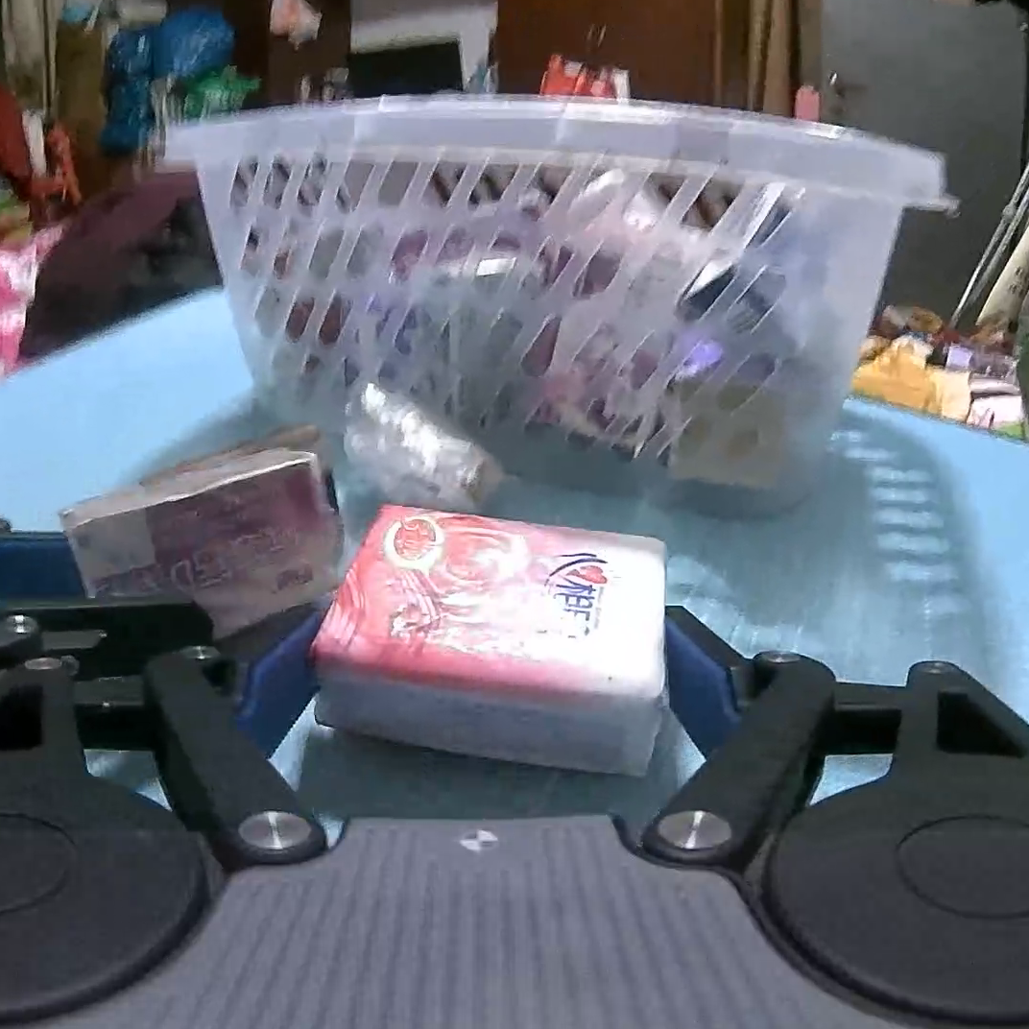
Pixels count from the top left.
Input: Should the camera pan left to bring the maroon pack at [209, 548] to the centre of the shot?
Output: yes
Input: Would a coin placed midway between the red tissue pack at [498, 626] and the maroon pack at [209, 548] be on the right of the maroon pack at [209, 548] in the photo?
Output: yes
